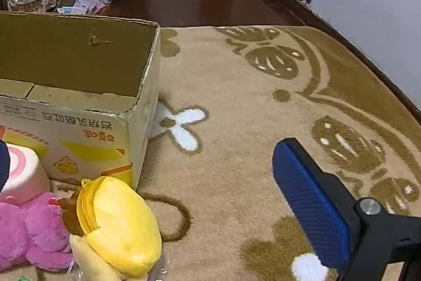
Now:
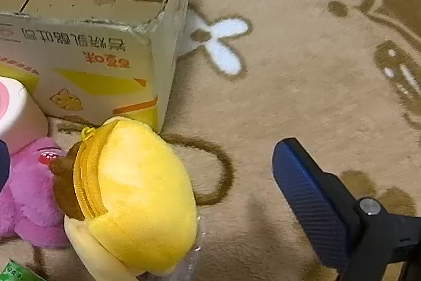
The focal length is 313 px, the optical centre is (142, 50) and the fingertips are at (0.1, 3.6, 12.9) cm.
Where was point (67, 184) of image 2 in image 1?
[72, 213]
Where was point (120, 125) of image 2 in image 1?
[107, 179]
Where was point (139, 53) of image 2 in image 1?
[120, 131]
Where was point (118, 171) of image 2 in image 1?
[105, 206]
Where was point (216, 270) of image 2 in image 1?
out of view
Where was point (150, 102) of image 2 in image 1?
[127, 166]
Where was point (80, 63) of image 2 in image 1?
[80, 137]
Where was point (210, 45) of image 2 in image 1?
[175, 129]
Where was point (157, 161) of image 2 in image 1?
[131, 203]
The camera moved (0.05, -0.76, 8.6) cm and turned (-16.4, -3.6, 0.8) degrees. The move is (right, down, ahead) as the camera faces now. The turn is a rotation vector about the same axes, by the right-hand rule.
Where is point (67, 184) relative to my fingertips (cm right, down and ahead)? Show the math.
Same point in image 1: (72, 213)
Lens distortion: too large to triangulate
Estimated depth ≈ 13.3 cm
Right of the camera ≈ -3.4 cm
Down from the camera ≈ 6.2 cm
From the fingertips = (right, down, depth) − fingertips = (-3.4, 6.2, 13.3) − (0.1, 3.6, 12.9) = (-3.5, 2.6, 0.4) cm
If I closed now, would that point be between the fingertips? no
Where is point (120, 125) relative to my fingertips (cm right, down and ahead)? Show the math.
Same point in image 1: (107, 179)
Lens distortion: too large to triangulate
Estimated depth ≈ 16.3 cm
Right of the camera = (x − centre x) × depth / focal length = (120 − 142) × 16.3 / 313 = -1.1 cm
Down from the camera = (y − centre y) × depth / focal length = (125 − 50) × 16.3 / 313 = 3.9 cm
From the fingertips = (right, down, depth) − fingertips = (-1.1, 3.9, 16.3) − (0.1, 3.6, 12.9) = (-1.2, 0.3, 3.4) cm
If I closed now, would that point be between the fingertips? no
